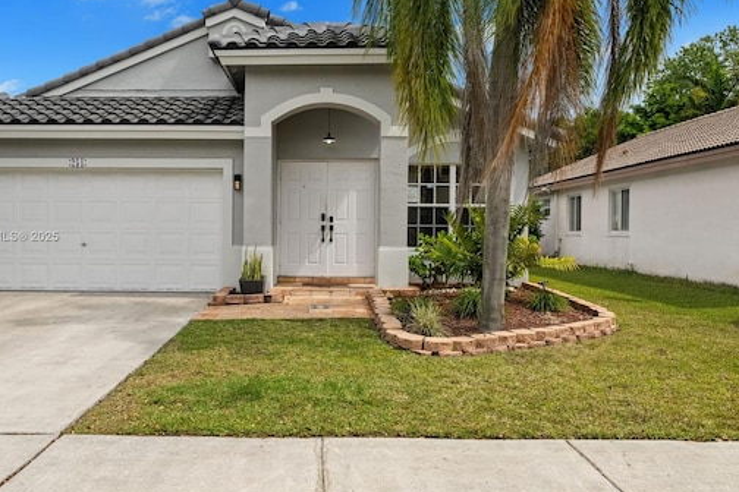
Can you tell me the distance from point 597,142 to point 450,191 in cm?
429

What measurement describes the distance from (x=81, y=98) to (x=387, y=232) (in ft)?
24.5

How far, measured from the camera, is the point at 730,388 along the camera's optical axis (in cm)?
503

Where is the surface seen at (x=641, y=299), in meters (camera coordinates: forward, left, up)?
(10.60, -5.10, -1.00)

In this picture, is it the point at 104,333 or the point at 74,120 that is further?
the point at 74,120

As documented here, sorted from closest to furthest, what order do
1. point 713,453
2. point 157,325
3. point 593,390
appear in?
point 713,453 < point 593,390 < point 157,325

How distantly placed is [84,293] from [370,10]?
7590 mm

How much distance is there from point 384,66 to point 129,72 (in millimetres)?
7098

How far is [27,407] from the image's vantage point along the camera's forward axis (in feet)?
14.0

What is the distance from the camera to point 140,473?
3.22 meters

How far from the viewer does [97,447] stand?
11.7 feet

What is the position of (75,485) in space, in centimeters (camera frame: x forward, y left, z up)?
(306, 168, -137)

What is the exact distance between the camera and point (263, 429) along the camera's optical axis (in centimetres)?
388

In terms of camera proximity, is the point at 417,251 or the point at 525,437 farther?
the point at 417,251

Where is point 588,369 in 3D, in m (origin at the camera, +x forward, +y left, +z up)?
(5.52, -2.15, -1.22)

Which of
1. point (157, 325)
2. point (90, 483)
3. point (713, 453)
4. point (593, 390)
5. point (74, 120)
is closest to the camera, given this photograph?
point (90, 483)

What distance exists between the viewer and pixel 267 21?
44.5ft

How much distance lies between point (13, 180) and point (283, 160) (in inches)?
209

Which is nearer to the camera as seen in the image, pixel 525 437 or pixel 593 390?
pixel 525 437

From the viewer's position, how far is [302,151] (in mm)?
11169

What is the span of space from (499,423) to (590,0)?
15.3 ft

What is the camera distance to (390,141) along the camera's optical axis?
9865mm

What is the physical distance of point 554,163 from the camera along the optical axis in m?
6.75
